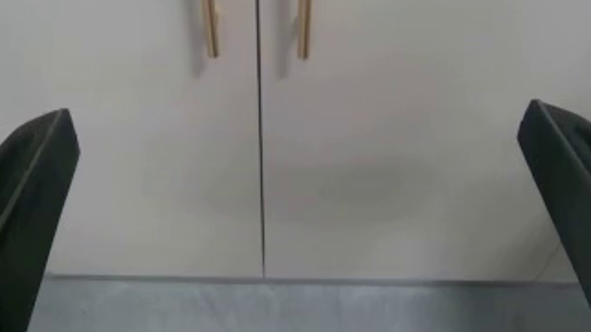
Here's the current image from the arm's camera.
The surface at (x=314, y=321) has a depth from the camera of 104.1 centimeters.
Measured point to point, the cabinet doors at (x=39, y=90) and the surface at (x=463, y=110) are 46.1 centimeters apart.
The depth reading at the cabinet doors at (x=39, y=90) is 62.0 centimeters.
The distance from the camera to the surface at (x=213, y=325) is 103.3 centimeters.
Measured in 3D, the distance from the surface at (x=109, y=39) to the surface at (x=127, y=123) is 12.3 centimeters.
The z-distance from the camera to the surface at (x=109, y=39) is 56.9 centimeters.
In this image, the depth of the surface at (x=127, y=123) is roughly 66.6 centimeters.
